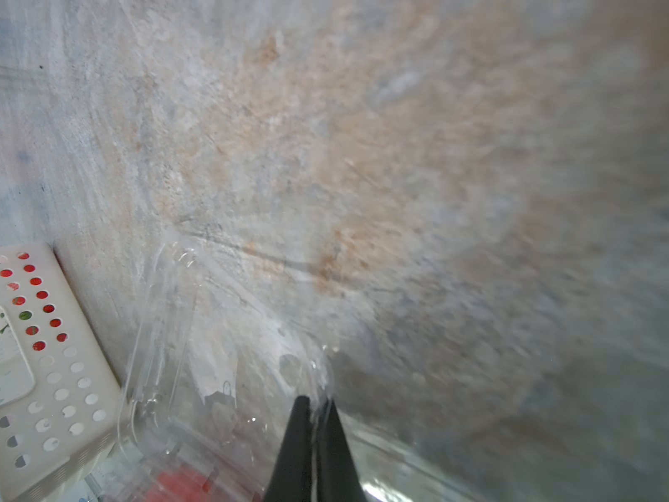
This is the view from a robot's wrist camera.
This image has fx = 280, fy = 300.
Input: Between the point at (342, 44) and the empty punnet at (180, 347), what's the distance?
Output: Approx. 6.4 inches.
Input: Between the point at (83, 377) and the point at (407, 23), what's the distance?
Output: Approx. 12.9 inches.
Input: Between the point at (17, 325) and the point at (19, 475), what's the distance?
Output: Approx. 4.3 inches.
Input: Between the point at (24, 218) and the point at (234, 206), what's the distance?
Output: Approx. 15.6 inches.
Input: How far off is the empty punnet at (180, 347) from whoever took this picture?
Output: Approx. 6.3 inches.
Input: From where the camera is, is the point at (342, 44) the more distant one compared to the point at (234, 206)? Write 1 for yes and 0 for no.
Output: 0
Input: Estimate depth: the point at (24, 218).
Output: Approx. 12.5 inches.
